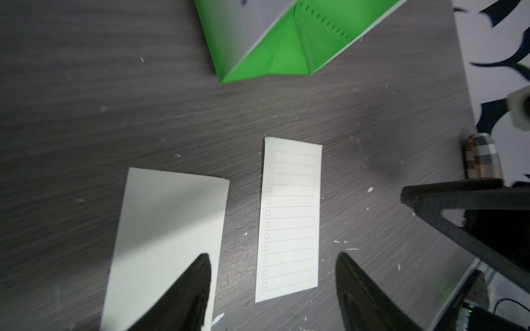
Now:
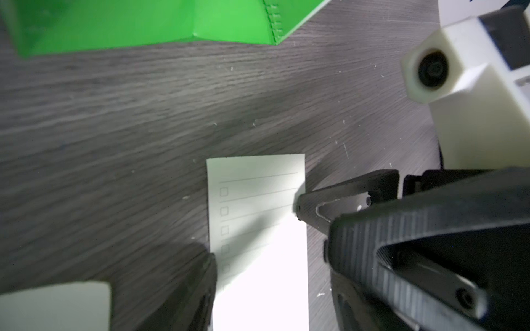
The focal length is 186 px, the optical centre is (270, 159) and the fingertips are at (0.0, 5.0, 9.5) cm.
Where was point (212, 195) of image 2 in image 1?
[266, 157]
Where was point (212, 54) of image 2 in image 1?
[276, 81]
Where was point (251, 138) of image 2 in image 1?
[294, 127]
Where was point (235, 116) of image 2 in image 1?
[286, 114]
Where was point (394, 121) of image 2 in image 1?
[406, 128]
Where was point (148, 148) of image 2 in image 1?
[246, 125]
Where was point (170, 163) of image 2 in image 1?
[254, 134]
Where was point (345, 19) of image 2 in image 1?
[364, 54]
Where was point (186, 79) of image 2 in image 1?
[263, 93]
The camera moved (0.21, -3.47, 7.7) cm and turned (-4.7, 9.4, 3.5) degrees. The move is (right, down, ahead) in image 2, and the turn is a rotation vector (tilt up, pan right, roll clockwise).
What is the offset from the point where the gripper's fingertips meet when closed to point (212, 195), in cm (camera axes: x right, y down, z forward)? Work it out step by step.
Match in image 1: (266, 157)
Lens distortion: small
Without the rotation = (266, 157) rotated by (4.7, -9.4, -3.5) degrees = (234, 143)
Disparity in y = 143 − 195 = -52 px
Pixels from centre = 143 − 159 = -16 px
Depth = (focal length × move down − pixels from centre × move ahead) / disparity = (186 × (-3.47) − (-16) × 7.7) / (-52) = (-645.42 − (-123.2)) / (-52) = -522.22 / (-52) = 10.0 cm
Right of the camera = (x − centre x) × depth / focal length = (212 − 270) × 10.0 / 186 = -3.1 cm
Down from the camera = (y − centre y) × depth / focal length = (195 − 159) × 10.0 / 186 = 1.9 cm
From the fingertips = (right, down, depth) − fingertips = (-3.1, 1.9, 10.0) − (0.0, 5.0, 9.5) = (-3.1, -3.1, 0.5) cm
Between the fingers? no
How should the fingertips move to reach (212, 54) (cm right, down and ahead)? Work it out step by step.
Match in image 1: (276, 81)
Lens distortion: small, but non-square pixels can throw off triangulation
Estimated depth ≈ 9.5 cm
Right of the camera ≈ -3.0 cm
Down from the camera ≈ -5.0 cm
From the fingertips = (right, down, depth) − fingertips = (-3.0, -5.0, 9.5) − (0.0, 5.0, 9.5) = (-3.0, -10.0, 0.0) cm
Between the fingers? no
